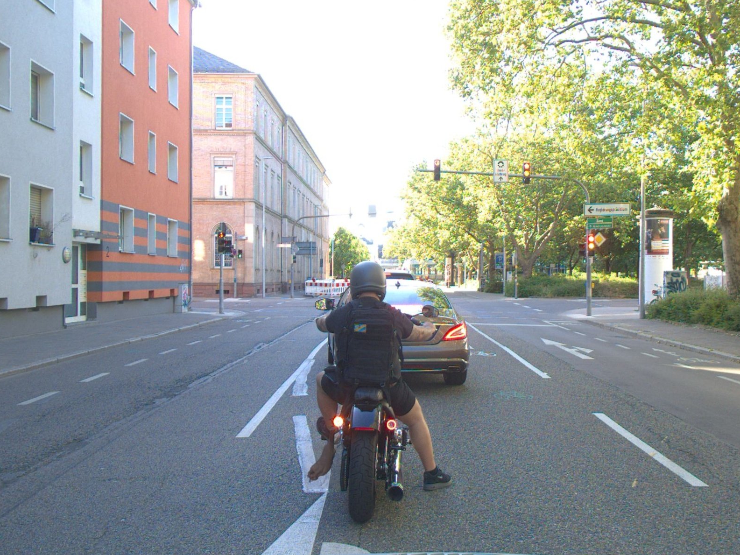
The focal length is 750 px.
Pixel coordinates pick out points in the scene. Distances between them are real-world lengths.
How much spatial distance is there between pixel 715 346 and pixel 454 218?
54086 mm

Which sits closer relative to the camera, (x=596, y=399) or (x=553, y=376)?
(x=596, y=399)

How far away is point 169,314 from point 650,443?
23.4m

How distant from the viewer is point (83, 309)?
2197cm

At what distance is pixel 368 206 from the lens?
170 ft

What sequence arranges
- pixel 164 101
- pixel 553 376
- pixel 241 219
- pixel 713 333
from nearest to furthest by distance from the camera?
pixel 553 376 < pixel 713 333 < pixel 164 101 < pixel 241 219

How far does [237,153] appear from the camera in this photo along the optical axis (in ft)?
159

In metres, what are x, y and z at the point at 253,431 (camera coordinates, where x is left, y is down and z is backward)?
(1.16, 1.47, -7.65)

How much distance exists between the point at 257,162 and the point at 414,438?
46.1 metres

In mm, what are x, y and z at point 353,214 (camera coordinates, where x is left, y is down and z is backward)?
(1134, -4153, -52017)

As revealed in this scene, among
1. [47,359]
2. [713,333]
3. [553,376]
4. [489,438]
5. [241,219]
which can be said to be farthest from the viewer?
[241,219]

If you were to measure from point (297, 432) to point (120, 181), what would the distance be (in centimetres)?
1799

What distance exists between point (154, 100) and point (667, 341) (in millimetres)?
18616

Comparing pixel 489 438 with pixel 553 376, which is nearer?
pixel 489 438

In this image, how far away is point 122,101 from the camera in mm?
23696

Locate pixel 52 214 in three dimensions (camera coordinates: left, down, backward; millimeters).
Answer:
(7864, -1507, -19134)

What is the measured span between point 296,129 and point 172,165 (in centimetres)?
3564

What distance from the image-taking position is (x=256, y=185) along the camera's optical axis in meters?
50.8

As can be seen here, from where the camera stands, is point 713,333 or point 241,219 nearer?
point 713,333

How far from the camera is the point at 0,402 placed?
9.77 m

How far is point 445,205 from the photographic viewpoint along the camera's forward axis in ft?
233

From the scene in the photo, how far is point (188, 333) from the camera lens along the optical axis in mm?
20828

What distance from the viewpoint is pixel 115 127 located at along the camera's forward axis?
23081mm
